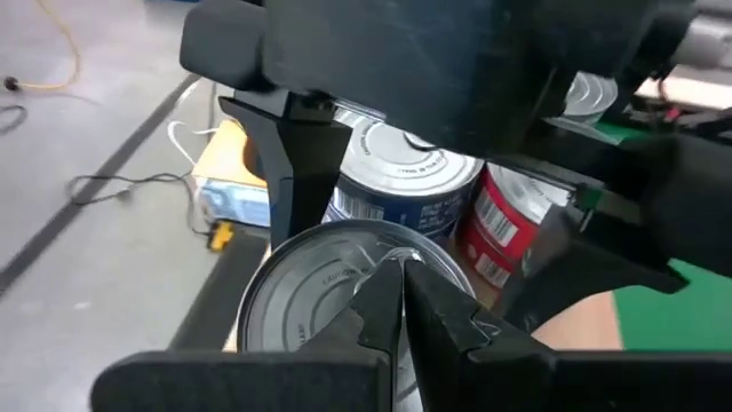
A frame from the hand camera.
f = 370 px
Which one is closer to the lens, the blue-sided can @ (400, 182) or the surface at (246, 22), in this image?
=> The surface at (246, 22).
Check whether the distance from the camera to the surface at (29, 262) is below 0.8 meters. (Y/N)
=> N.
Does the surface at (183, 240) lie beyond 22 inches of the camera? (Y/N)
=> Y.
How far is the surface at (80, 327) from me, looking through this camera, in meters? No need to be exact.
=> Approximately 1.09 meters.
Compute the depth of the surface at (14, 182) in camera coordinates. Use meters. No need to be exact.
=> Approximately 1.40 meters.
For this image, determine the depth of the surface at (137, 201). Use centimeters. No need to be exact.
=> Approximately 138 centimeters.
